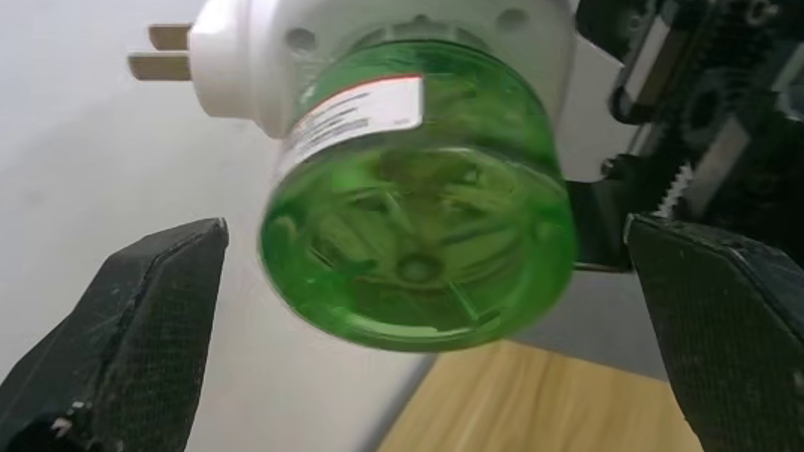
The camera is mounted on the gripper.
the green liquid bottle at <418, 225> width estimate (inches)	1.8
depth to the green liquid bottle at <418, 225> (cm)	8.8
